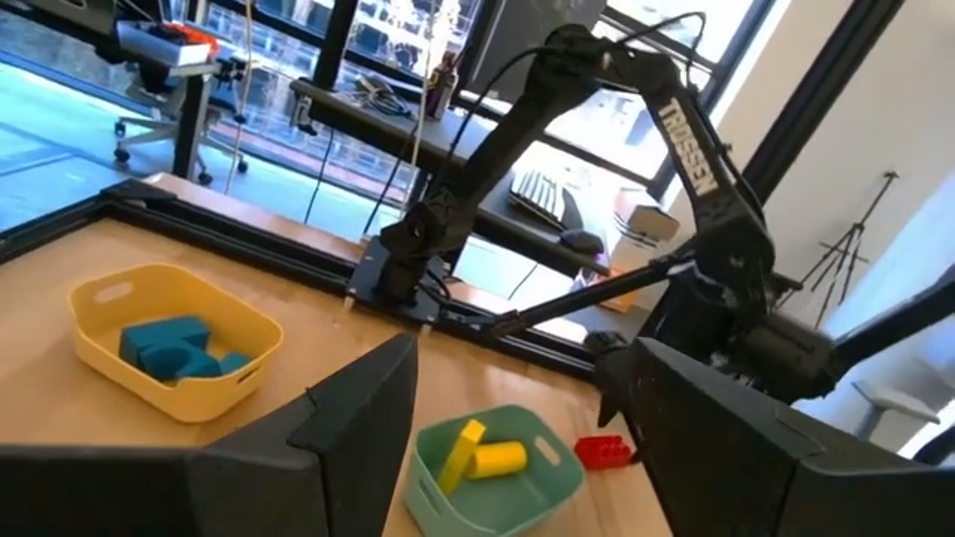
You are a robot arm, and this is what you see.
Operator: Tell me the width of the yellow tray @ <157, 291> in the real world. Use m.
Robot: The span of the yellow tray @ <157, 291> from edge to edge is 0.16 m.
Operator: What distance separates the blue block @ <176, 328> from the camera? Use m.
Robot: Measured from the camera, the blue block @ <176, 328> is 0.43 m away.
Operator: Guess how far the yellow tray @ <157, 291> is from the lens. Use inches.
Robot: Seen from the camera, the yellow tray @ <157, 291> lies at a depth of 18 in.
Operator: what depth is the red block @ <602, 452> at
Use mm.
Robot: From the lens, the red block @ <602, 452> is about 554 mm away.
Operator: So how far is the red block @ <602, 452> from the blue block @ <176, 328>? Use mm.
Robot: As the crow flies, the red block @ <602, 452> to the blue block @ <176, 328> is 457 mm.
